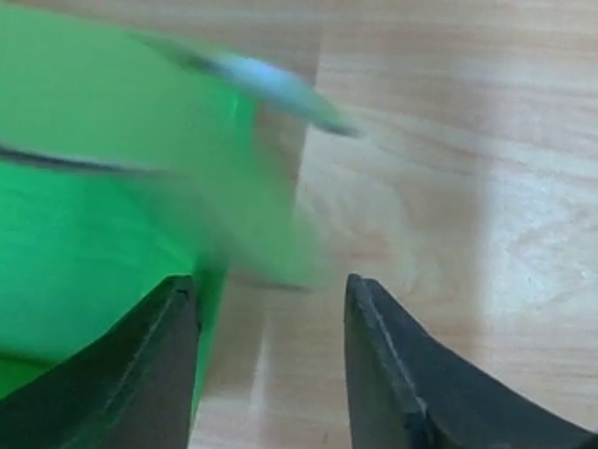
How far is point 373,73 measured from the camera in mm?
162

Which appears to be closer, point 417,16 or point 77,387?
point 77,387

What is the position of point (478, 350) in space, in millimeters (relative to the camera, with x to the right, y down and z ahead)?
(38, 27, 166)

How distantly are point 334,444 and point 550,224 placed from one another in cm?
6.8

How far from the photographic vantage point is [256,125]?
6.60 inches

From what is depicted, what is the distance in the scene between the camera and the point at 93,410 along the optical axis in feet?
0.27

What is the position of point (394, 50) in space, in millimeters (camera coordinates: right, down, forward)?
(20, -37, 161)

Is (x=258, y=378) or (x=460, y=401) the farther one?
(x=258, y=378)

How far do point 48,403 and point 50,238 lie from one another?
95 millimetres

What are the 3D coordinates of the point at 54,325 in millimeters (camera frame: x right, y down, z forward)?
(-57, 24, 176)

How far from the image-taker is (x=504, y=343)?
0.541 ft

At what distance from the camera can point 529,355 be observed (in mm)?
165

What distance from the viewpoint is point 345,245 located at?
16.8cm

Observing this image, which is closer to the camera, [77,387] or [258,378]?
[77,387]

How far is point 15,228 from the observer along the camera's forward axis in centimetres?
17.4

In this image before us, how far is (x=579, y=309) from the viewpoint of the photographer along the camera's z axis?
16.2 cm

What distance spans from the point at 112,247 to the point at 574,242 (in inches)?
3.95

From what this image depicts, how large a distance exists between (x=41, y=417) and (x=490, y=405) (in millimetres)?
49

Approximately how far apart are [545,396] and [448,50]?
0.08 m

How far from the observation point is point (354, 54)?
0.533ft
